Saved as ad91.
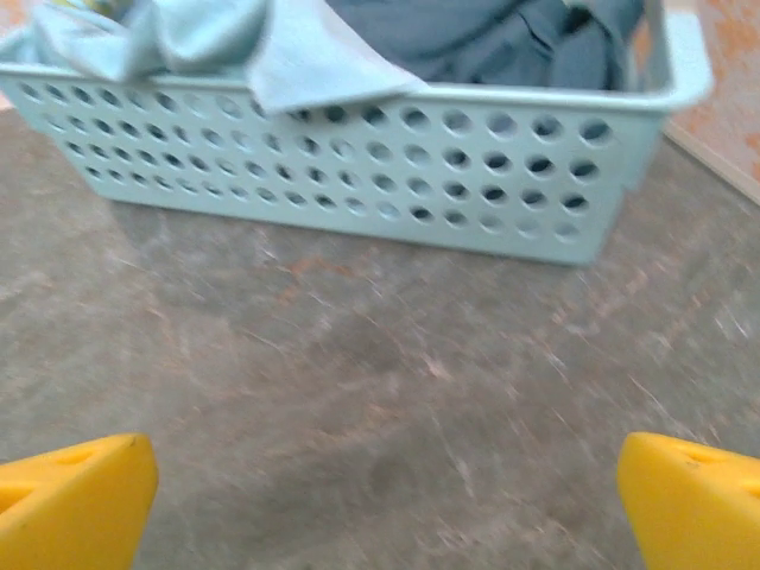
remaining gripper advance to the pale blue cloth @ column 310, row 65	89 mm
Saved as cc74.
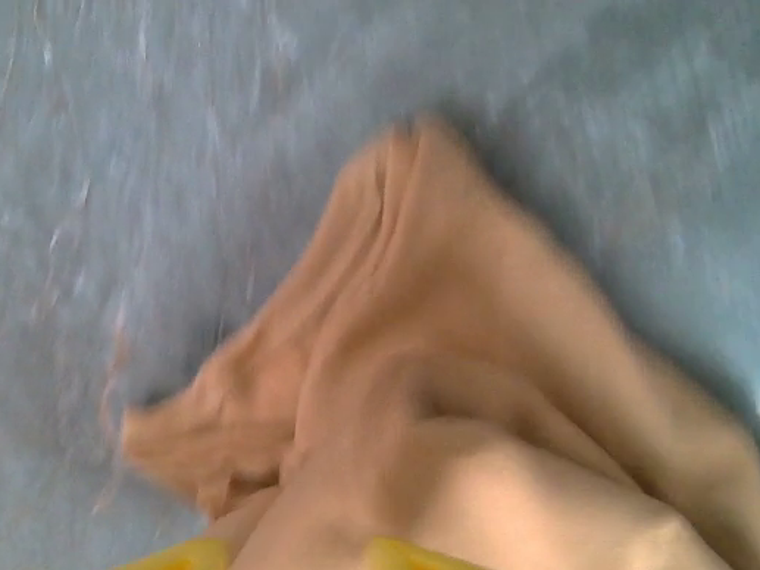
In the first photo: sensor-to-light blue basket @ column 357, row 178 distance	195 mm
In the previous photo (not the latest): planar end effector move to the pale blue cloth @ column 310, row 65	Left by 23 mm, up by 70 mm
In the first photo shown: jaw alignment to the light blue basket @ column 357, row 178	Left by 12 mm, up by 26 mm
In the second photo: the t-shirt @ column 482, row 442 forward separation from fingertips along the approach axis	43 mm
